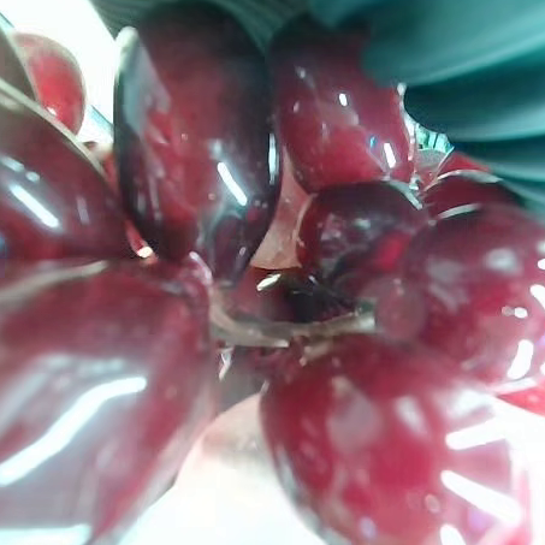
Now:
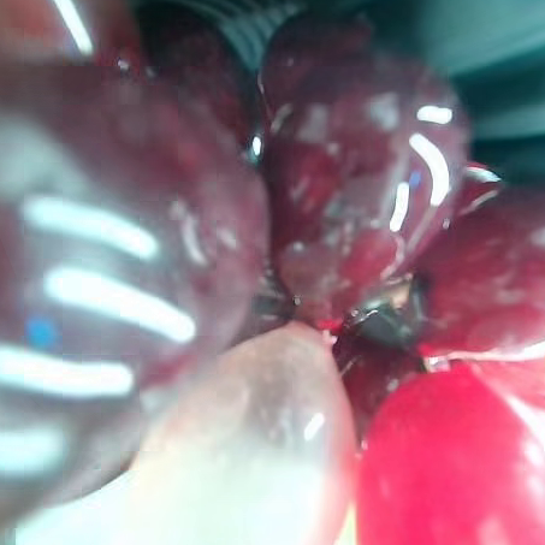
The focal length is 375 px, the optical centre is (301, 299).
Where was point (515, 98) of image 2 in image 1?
on the gripper
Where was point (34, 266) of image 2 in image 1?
out of view
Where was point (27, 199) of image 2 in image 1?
out of view
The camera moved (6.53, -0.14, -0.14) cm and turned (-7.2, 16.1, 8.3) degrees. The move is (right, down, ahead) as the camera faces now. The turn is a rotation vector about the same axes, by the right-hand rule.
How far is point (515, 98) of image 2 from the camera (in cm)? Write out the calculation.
Match in image 1: it moves with the camera, so can't triangulate
Depth ≈ 5.4 cm
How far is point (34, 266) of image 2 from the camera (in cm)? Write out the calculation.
Match in image 1: out of view, so can't triangulate
Depth ≈ 3.8 cm
